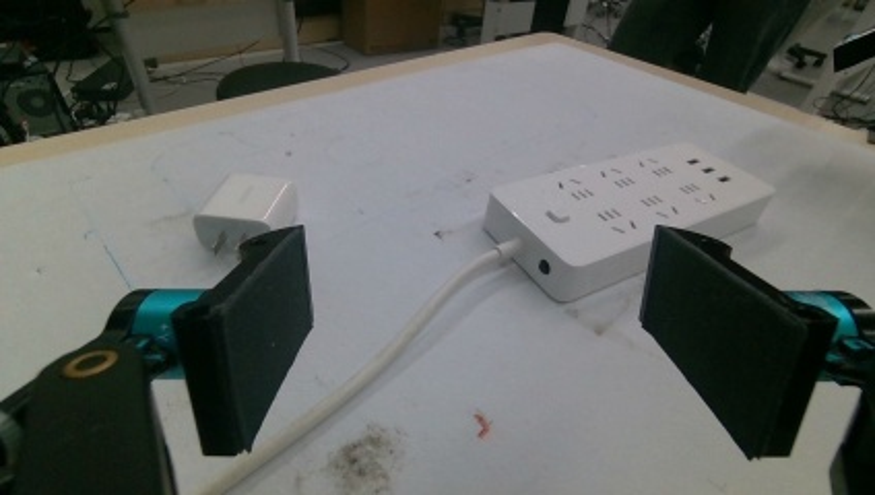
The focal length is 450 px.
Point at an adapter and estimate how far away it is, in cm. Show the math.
Pixel: (246, 209)
Edges: (192, 228), (294, 186)
Span in the image = √((294 - 192)² + (228 - 186)²) = 110 px
True span ≈ 6.4 cm
Depth = focal length · true span / span in the image = 450 · 6.4 / 110 = 26.2 cm
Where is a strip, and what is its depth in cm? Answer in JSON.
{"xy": [630, 217], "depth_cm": 29.0}
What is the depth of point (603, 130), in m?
0.461
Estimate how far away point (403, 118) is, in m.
0.441
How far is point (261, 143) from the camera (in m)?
0.379
